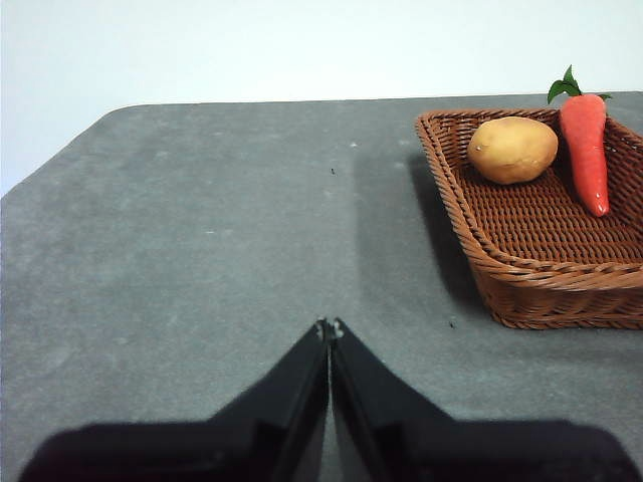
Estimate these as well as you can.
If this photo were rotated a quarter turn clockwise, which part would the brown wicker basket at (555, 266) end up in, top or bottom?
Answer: bottom
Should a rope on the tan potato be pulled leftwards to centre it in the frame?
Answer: yes
